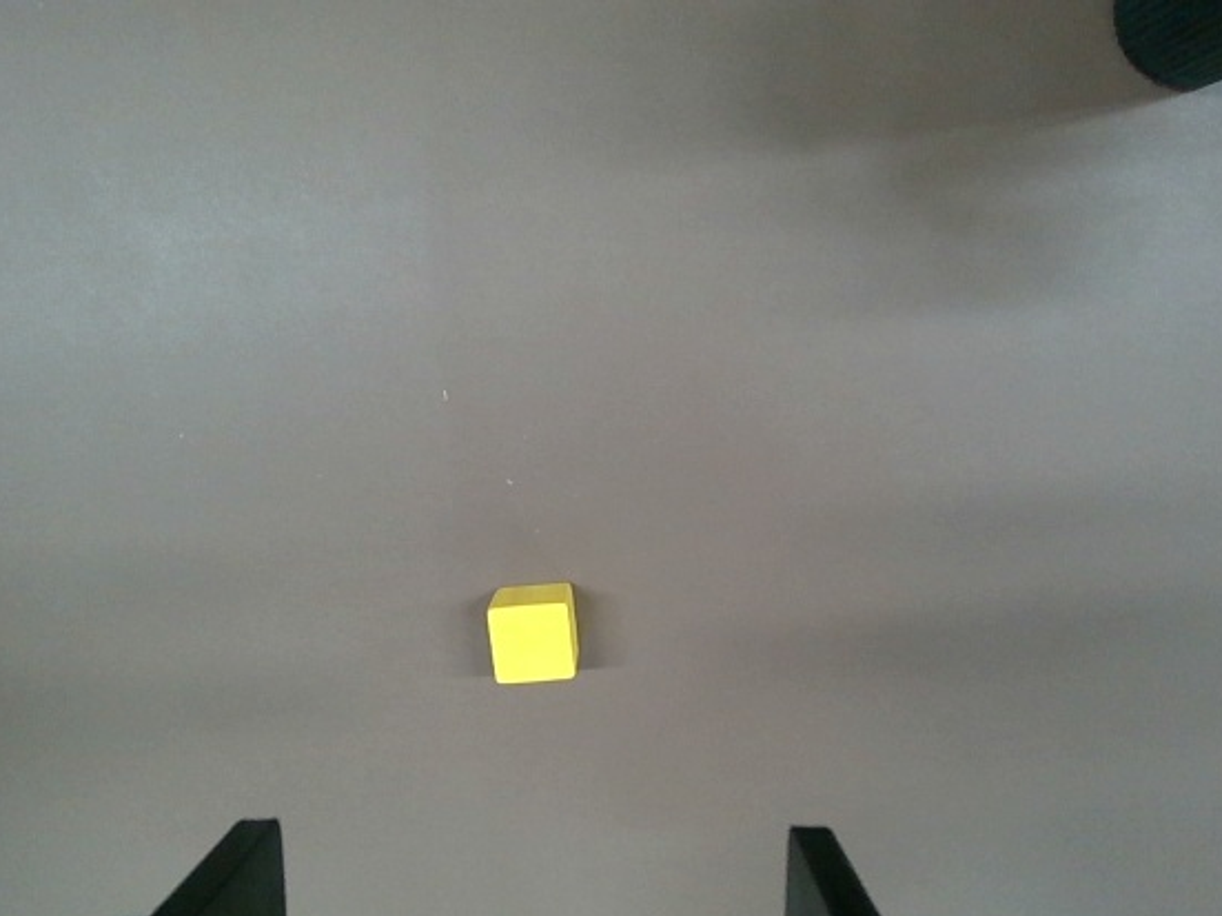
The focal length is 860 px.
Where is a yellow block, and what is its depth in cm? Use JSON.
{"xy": [528, 619], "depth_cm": 51.3}
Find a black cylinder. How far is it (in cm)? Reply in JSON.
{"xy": [1183, 43], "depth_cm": 44.0}
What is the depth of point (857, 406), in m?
0.53
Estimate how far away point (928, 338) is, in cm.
52.1
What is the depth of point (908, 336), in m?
0.52
